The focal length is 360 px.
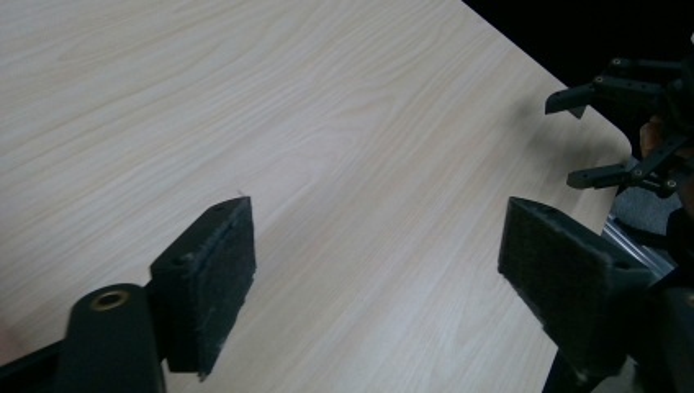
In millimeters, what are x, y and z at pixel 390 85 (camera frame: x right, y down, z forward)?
(42, -109, 349)

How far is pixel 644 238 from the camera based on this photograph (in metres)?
1.228

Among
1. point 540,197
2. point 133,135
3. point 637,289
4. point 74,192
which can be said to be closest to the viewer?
point 637,289

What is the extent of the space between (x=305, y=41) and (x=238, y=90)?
0.300 ft

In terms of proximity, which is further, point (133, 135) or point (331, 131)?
point (331, 131)

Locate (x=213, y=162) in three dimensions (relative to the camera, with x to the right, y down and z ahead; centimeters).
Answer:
(-9.7, -2.5, 25.8)

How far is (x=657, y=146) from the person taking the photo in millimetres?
290

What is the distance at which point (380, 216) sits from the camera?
279 mm

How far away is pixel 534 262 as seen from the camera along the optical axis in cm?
8.4

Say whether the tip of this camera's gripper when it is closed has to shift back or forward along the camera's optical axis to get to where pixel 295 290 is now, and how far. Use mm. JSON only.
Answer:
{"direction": "forward", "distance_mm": 122}

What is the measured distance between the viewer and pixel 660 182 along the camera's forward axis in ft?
0.939

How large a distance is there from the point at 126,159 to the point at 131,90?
0.193ft

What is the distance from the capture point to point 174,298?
0.215 ft

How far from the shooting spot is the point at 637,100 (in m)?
0.311

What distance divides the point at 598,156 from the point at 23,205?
0.515m

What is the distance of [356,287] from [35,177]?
21.6 cm

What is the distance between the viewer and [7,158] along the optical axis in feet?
0.722

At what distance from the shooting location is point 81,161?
23.2cm

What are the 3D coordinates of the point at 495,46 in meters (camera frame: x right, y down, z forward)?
(0.180, -0.183, 0.430)

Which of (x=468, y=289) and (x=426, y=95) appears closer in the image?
(x=468, y=289)

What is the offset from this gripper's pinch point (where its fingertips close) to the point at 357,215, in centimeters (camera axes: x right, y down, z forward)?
(-0.2, 0.7, 16.0)

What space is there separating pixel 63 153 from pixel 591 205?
45.3cm

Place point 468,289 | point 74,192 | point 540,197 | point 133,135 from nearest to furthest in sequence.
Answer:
point 74,192 → point 133,135 → point 468,289 → point 540,197

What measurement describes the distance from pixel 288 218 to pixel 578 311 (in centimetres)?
20.6

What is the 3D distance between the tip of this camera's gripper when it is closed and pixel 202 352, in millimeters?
63

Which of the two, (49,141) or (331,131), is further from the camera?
(331,131)

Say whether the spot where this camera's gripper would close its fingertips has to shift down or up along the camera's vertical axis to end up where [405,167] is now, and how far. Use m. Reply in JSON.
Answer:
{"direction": "up", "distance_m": 0.033}
